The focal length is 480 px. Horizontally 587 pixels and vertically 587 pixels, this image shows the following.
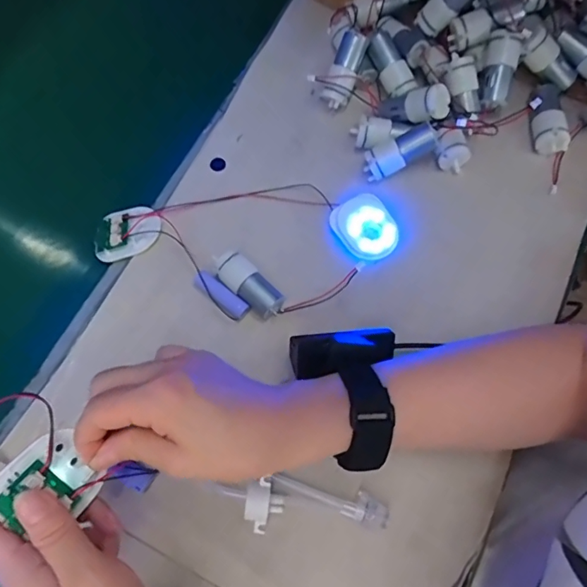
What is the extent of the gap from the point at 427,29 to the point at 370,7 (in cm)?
5.9

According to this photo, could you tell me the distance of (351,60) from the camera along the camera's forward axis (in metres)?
0.431

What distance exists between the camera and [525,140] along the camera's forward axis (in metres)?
0.430

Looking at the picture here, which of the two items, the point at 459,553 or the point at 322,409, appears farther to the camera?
the point at 459,553

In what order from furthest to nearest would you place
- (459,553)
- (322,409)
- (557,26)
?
(557,26)
(459,553)
(322,409)

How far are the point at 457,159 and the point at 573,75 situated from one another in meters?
0.131

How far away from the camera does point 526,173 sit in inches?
16.67

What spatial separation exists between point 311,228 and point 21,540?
0.946ft

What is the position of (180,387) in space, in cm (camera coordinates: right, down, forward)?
(-5.9, 4.9, 25.1)

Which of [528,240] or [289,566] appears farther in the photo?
[528,240]

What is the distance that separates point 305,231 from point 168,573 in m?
0.273

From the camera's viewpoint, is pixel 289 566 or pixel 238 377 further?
pixel 289 566

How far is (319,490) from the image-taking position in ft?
1.105

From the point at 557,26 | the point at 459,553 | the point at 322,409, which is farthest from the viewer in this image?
the point at 557,26

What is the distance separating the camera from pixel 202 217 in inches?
15.89

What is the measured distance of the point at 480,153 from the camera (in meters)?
0.421

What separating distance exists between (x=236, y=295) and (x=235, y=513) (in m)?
0.160

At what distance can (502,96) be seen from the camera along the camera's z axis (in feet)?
1.375

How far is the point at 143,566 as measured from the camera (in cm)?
33.0

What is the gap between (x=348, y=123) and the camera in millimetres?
437

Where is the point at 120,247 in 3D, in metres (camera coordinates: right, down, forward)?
(-0.144, -0.038, 0.401)

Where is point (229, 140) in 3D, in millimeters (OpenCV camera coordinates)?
(-59, -142, 446)

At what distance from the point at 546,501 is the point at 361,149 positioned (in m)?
0.315
